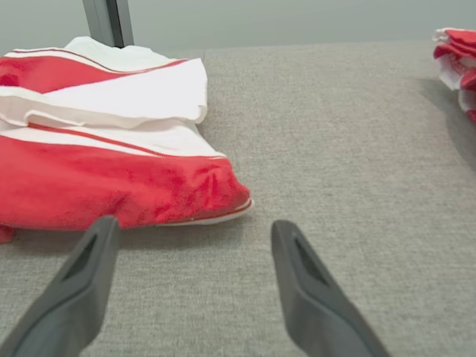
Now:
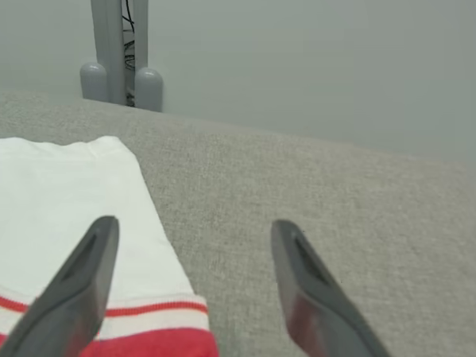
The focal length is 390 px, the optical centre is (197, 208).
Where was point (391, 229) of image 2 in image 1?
[305, 61]
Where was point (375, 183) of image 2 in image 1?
[296, 48]
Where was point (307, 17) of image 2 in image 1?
out of view
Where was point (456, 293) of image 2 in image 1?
[342, 75]
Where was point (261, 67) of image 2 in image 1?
[223, 35]
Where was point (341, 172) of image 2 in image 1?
[274, 48]
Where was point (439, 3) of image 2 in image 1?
out of view
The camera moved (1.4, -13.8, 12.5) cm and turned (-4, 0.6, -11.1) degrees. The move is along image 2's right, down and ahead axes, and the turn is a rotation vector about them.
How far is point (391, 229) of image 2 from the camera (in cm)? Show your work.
Match in image 1: (305, 61)
Lens distortion: small
Corrected for the turn = (305, 61) rotated by (4, -0.6, 11.1) degrees = (333, 54)
Disparity in y = 54 - 229 = -175 px
Pixels from centre = 54 - 208 = -154 px
Depth = (focal length · move down - pixels from centre · move ahead) / disparity = (390 · (-13.8) - (-154) · 12.5) / (-175) = (-5382 - (-1925)) / (-175) = -3457 / (-175) = 19.8 cm
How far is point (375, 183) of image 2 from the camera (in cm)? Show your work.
Match in image 1: (296, 48)
Lens distortion: small
Corrected for the turn = (296, 48) rotated by (4, -0.6, 11.1) degrees = (327, 39)
Disparity in y = 39 - 183 = -144 px
Pixels from centre = 39 - 208 = -169 px
Depth = (focal length · move down - pixels from centre · move ahead) / disparity = (390 · (-13.8) - (-169) · 12.5) / (-144) = (-5382 - (-2112.5)) / (-144) = -3269.5 / (-144) = 22.7 cm
